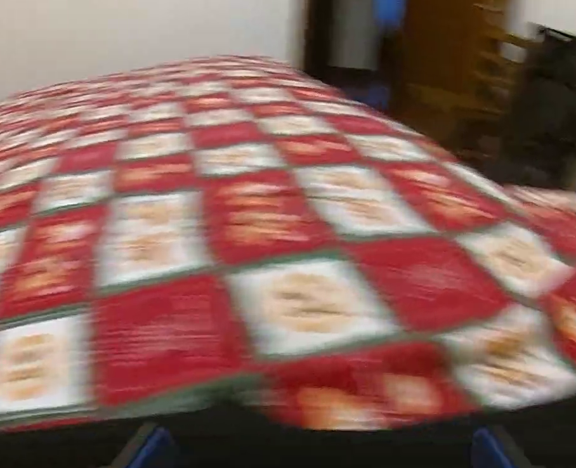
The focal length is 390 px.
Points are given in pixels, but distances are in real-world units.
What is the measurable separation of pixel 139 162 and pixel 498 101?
6.366 ft

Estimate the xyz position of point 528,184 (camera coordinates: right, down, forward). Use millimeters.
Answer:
(1136, -297, 1610)

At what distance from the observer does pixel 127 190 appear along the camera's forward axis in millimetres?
390

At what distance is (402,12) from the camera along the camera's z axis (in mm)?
2371

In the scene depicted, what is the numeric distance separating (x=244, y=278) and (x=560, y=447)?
22.7 centimetres

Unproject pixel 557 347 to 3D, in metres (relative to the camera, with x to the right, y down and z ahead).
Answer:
(0.184, 0.069, 0.210)

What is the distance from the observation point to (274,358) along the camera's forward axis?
21.0 centimetres

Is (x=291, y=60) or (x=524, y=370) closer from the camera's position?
(x=524, y=370)

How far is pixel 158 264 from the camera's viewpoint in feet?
0.943

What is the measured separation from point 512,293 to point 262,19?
228.1 cm

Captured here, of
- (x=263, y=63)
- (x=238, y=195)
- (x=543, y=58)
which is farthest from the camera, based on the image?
(x=543, y=58)

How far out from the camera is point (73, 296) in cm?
26.0

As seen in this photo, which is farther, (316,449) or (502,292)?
(502,292)

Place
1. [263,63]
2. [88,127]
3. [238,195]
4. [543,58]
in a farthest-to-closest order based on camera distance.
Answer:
[543,58], [263,63], [88,127], [238,195]

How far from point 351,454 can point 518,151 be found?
194.0cm

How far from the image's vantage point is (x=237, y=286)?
26.4cm

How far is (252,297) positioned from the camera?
254 millimetres

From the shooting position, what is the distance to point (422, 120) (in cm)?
186.6

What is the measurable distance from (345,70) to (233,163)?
13.375ft

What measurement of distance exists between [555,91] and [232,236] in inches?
70.63

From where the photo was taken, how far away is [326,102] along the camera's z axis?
679mm

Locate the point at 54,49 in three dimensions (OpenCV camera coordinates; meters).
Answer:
(-1.248, -1.070, 1.652)

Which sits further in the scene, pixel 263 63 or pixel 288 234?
pixel 263 63
